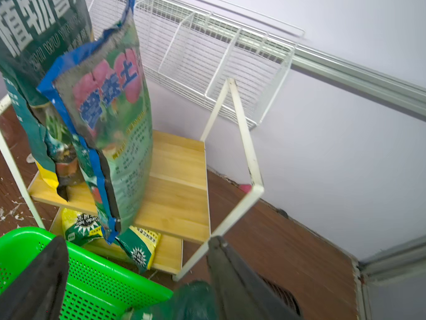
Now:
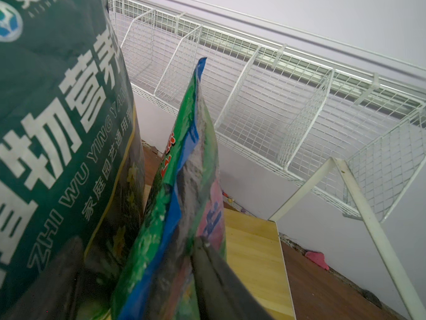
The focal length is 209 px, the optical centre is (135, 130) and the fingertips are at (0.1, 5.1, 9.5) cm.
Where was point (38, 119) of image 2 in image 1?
out of view
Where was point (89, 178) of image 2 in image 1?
[60, 46]
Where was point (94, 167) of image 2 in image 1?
[63, 42]
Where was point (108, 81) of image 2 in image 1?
out of view
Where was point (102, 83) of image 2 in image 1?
out of view
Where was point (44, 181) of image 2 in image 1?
[36, 28]
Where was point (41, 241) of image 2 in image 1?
[36, 58]
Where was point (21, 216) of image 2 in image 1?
[28, 37]
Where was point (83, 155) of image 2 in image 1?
[56, 29]
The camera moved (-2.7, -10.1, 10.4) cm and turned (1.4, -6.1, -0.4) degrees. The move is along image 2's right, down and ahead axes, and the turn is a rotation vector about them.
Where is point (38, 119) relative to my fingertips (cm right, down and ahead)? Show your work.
Match in image 1: out of view, so can't triangulate
Depth ~ 8.8 cm
Right of the camera = (x - centre x) * depth / focal length = (38 - 135) * 8.8 / 209 = -4.1 cm
Down from the camera = (y - centre y) * depth / focal length = (119 - 130) * 8.8 / 209 = -0.5 cm
From the fingertips = (right, down, depth) - fingertips = (-4.1, -0.5, 8.8) - (0.1, 5.1, 9.5) = (-4.2, -5.6, -0.7) cm
Between the fingers? no
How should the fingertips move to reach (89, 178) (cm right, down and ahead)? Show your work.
Match in image 1: (60, 46)
Lens distortion: small, but non-square pixels can throw off triangulation
Depth ~ 12.1 cm
Right of the camera ~ -2.7 cm
Down from the camera ~ 2.6 cm
From the fingertips = (right, down, depth) - fingertips = (-2.7, 2.6, 12.1) - (0.1, 5.1, 9.5) = (-2.8, -2.5, 2.6) cm
Between the fingers? no
